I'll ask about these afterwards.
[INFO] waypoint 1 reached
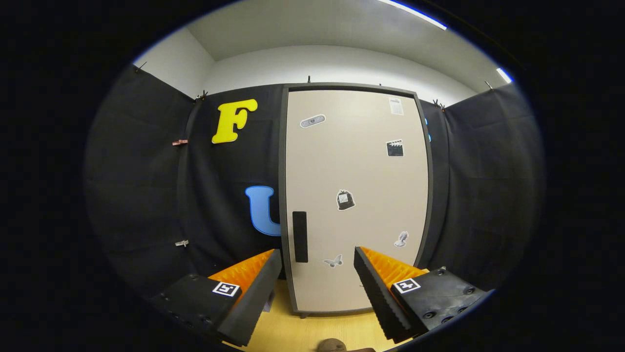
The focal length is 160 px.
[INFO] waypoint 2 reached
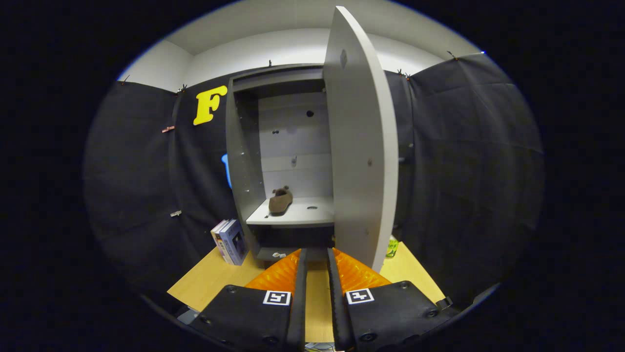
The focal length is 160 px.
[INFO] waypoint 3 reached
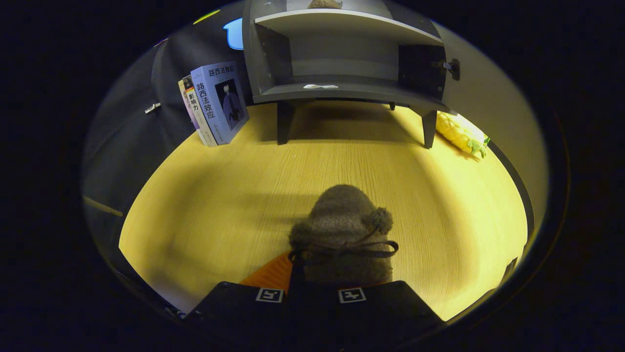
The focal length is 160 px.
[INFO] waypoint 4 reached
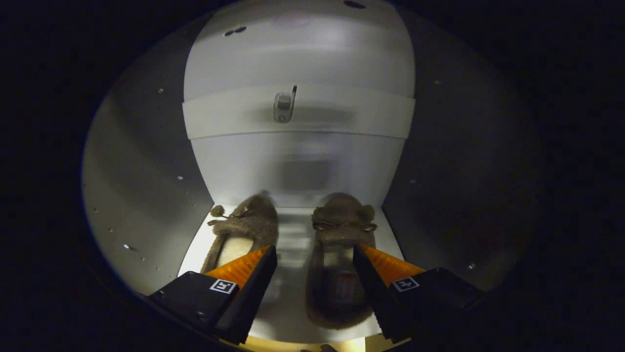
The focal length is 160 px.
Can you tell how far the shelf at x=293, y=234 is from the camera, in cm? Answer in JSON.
{"estimate_cm": 24.6}
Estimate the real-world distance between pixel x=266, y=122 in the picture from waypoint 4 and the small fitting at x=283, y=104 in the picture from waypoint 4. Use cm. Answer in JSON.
{"estimate_cm": 3.9}
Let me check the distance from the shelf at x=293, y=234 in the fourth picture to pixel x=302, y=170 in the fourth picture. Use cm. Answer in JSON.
{"estimate_cm": 12.2}
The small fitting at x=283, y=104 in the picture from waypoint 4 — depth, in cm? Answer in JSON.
{"estimate_cm": 18.2}
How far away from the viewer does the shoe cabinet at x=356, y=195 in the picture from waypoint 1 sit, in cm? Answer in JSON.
{"estimate_cm": 36.8}
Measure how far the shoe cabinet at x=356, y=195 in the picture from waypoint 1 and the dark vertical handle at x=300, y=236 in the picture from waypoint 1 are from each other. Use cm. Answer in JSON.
{"estimate_cm": 18.2}
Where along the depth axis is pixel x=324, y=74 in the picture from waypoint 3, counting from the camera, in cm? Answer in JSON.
{"estimate_cm": 39.6}
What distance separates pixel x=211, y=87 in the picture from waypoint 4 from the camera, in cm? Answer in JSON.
{"estimate_cm": 14.9}
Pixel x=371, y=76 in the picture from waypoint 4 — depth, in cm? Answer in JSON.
{"estimate_cm": 15.6}
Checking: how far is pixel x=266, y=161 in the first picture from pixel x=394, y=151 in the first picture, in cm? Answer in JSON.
{"estimate_cm": 63.7}
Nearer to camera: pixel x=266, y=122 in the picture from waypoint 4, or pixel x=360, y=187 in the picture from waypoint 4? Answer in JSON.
{"estimate": "pixel x=266, y=122 in the picture from waypoint 4"}
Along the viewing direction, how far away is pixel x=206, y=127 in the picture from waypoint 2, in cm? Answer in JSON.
{"estimate_cm": 77.8}
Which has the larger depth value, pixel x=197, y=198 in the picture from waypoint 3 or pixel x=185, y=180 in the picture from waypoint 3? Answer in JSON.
{"estimate": "pixel x=185, y=180 in the picture from waypoint 3"}
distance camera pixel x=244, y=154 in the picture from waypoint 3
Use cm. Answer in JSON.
{"estimate_cm": 31.0}
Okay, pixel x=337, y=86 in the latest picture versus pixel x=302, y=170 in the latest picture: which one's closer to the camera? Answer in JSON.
{"estimate": "pixel x=337, y=86 in the latest picture"}
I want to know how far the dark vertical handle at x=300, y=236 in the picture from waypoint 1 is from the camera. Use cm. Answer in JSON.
{"estimate_cm": 37.9}
